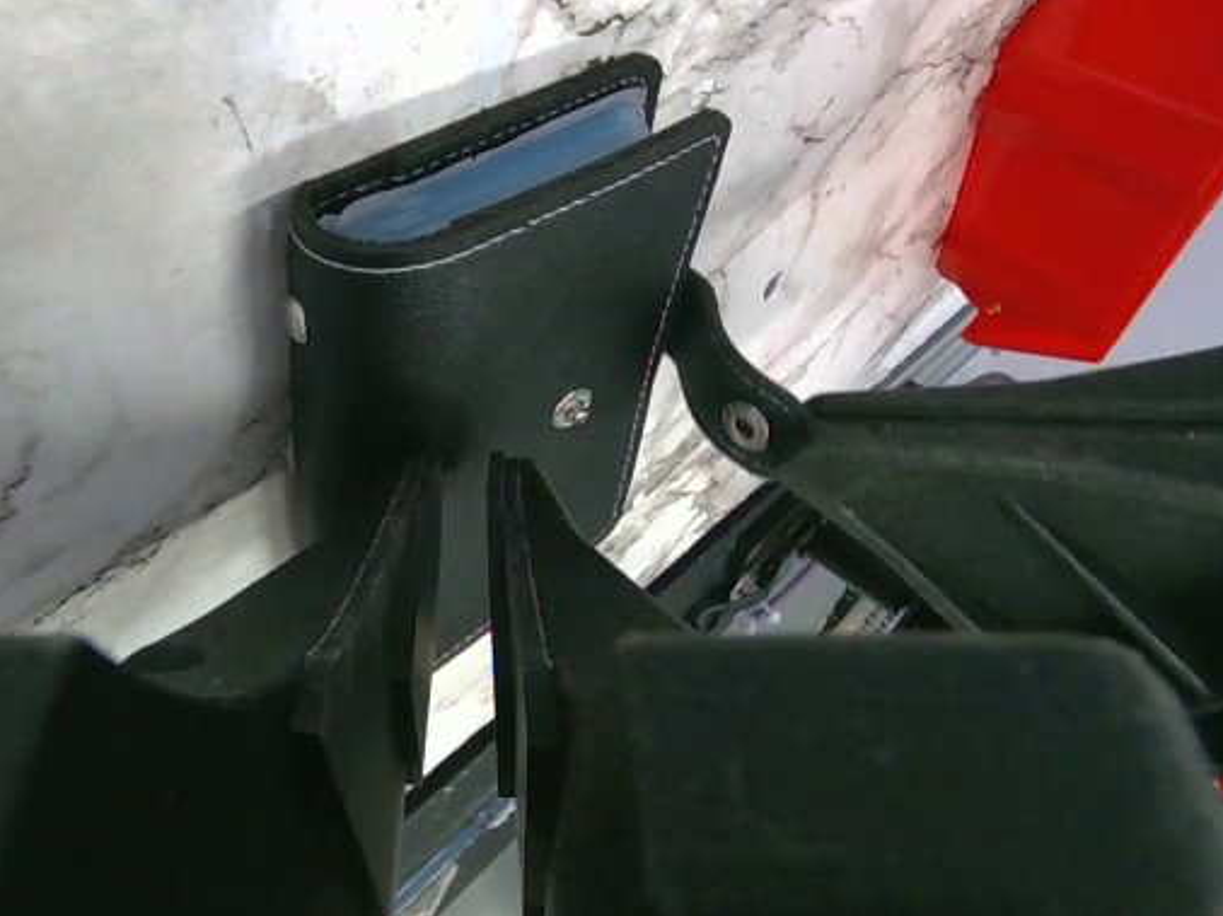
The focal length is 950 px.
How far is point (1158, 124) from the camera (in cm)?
29.4
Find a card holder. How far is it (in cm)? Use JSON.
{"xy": [484, 271], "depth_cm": 12.3}
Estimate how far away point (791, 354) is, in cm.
33.4
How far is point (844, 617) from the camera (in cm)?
73.5
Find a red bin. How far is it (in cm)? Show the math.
Pixel: (1129, 93)
Opposite edges: (1013, 34), (1222, 191)
Apparent span = √((1222 − 1013)² + (191 − 34)²) = 261 px
True span ≈ 8.1 cm
Depth = focal length × true span / apparent span = 950 × 8.1 / 261 = 29.5 cm
